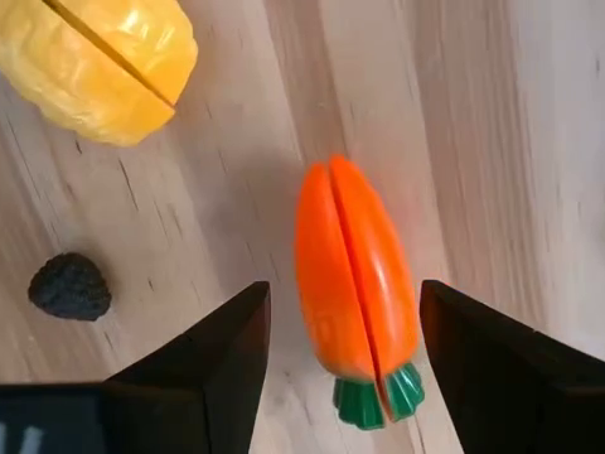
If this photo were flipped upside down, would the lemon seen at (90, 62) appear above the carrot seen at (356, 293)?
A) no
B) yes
A
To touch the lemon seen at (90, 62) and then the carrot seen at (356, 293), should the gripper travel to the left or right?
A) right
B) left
A
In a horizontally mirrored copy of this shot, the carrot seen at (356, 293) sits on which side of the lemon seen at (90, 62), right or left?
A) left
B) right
A
